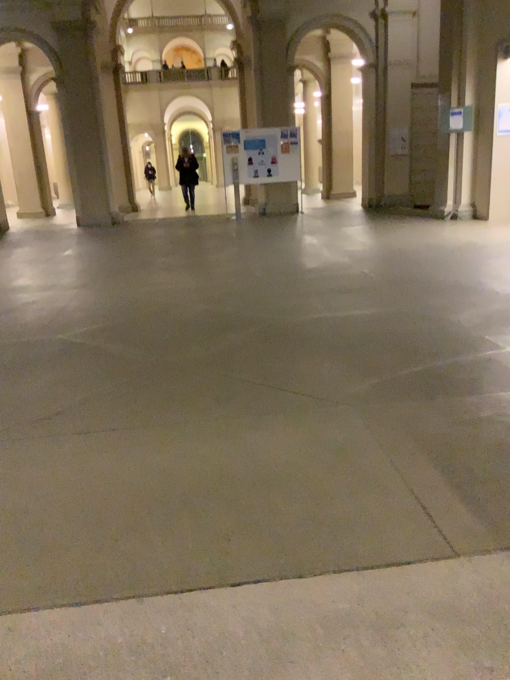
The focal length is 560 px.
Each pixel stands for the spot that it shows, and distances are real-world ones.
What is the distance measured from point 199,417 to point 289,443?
0.47 m

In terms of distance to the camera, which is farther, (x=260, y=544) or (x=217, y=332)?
(x=217, y=332)

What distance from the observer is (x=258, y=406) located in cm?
252

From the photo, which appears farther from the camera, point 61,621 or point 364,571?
point 364,571

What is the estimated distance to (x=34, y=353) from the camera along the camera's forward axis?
3463mm

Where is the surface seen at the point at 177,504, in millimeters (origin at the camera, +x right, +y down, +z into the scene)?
(-242, 549, 1796)

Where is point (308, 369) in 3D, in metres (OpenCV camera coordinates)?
(0.28, 0.19, 2.94)

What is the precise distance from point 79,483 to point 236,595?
2.63ft

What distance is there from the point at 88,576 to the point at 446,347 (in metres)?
2.31

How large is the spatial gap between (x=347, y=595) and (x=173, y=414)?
129cm

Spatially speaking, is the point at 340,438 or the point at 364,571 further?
the point at 340,438

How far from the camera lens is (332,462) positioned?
2002 millimetres

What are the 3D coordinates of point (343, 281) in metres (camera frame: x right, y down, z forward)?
(0.79, -0.45, 4.99)

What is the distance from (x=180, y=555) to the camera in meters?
1.55

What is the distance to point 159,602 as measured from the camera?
1.38 meters

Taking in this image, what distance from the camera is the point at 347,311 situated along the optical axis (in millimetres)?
4059

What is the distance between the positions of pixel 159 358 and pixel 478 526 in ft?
6.74

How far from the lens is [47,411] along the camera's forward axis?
101 inches

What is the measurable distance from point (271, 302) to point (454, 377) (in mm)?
1923

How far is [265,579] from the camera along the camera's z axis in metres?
1.44

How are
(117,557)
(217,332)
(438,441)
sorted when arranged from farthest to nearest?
(217,332)
(438,441)
(117,557)

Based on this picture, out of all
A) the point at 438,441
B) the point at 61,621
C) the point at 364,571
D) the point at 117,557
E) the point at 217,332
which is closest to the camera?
the point at 61,621

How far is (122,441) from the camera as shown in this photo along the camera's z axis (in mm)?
2254
